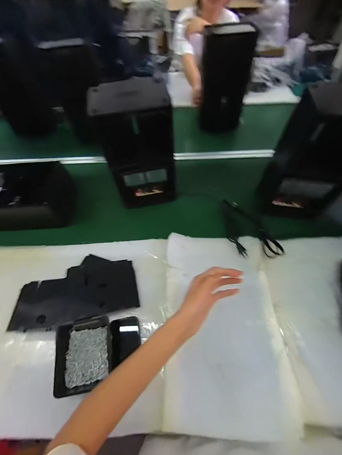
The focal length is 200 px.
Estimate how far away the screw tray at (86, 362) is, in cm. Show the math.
Opposite edges: (82, 319), (82, 394)
True span ~ 16.9 cm
Span in pixels = 394 - 319 = 75 px
Distance = focal length * true span / span in pixels = 200 * 16.9 / 75 = 45.1 cm
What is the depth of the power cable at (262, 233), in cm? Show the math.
Opposite edges: (223, 199), (272, 258)
True span ~ 24.5 cm
Span in pixels = sqrt((272 - 223)**2 + (258 - 199)**2) = 77 px
Distance = focal length * true span / span in pixels = 200 * 24.5 / 77 = 63.6 cm
